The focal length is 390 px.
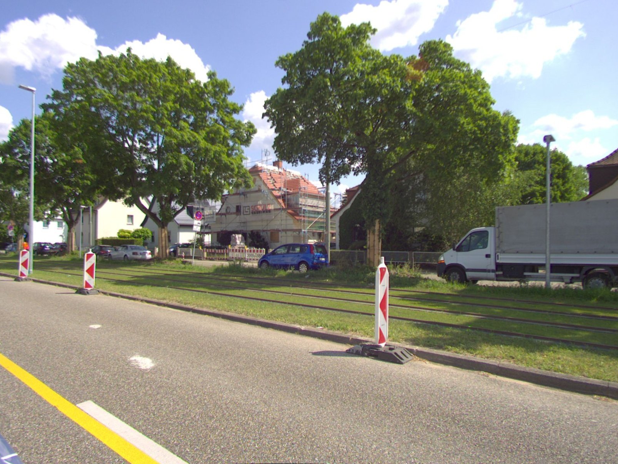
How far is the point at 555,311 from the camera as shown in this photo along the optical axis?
8822 millimetres

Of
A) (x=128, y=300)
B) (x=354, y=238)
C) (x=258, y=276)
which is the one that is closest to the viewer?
(x=128, y=300)

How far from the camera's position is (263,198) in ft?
130

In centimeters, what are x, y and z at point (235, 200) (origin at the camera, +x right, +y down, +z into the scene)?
(-818, -344, 4237)

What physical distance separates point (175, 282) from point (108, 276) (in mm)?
5482

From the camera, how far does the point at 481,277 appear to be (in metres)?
14.0

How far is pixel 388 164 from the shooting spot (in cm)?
2030

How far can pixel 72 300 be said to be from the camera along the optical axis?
10.3 m

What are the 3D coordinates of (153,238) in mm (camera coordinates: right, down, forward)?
(-22203, 929, 53418)

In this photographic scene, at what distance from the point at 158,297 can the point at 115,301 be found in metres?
1.10

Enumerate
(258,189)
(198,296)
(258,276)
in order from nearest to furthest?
(198,296) < (258,276) < (258,189)

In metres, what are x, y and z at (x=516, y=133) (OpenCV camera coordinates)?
(7.49, -3.47, 14.51)

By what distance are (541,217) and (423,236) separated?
11.5 m

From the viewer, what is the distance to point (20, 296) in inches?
402

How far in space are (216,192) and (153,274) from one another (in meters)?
12.0

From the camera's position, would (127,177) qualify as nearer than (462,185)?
No

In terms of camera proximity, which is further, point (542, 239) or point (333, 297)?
point (542, 239)

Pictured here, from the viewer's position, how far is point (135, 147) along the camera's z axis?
27.2 meters

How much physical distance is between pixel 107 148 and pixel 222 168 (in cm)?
722

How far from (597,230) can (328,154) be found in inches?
444

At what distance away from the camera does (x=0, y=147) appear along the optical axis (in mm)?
34705

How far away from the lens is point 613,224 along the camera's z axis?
11912 mm

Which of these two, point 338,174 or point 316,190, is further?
point 316,190
